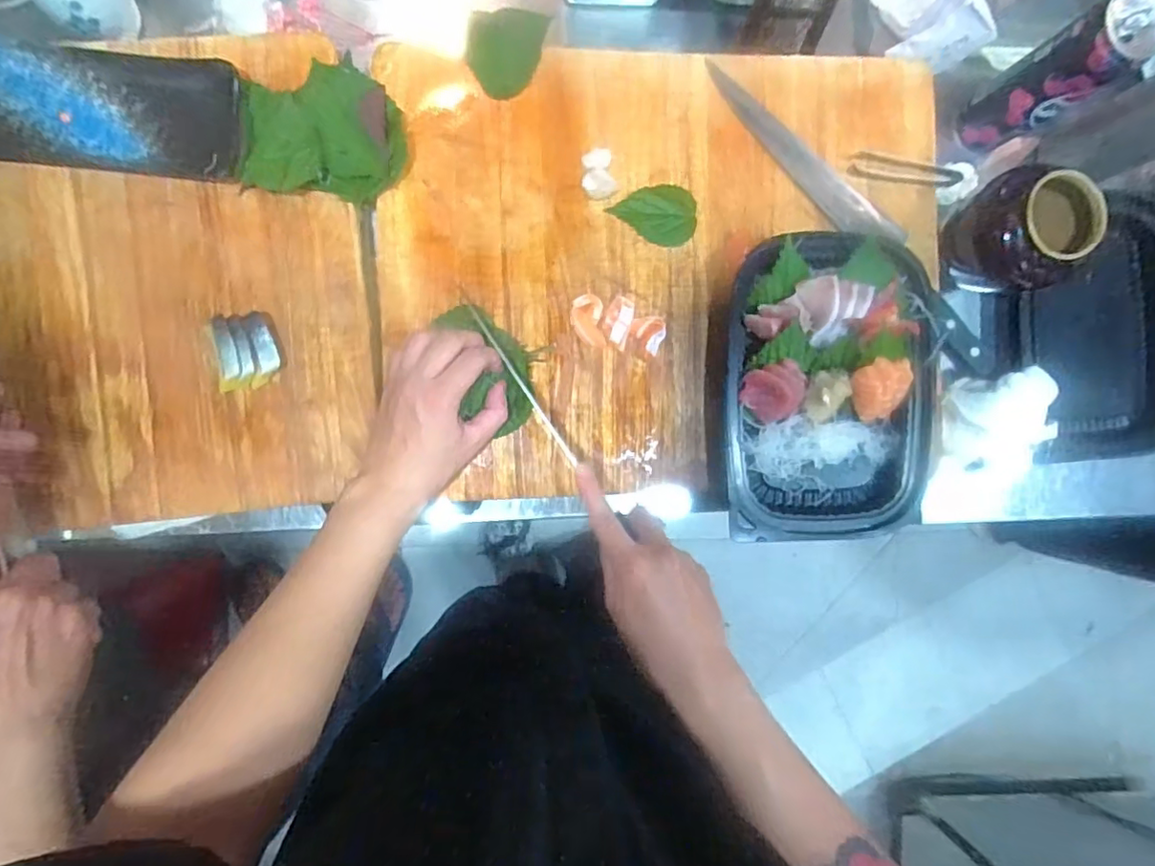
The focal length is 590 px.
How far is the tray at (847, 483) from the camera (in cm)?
50.6
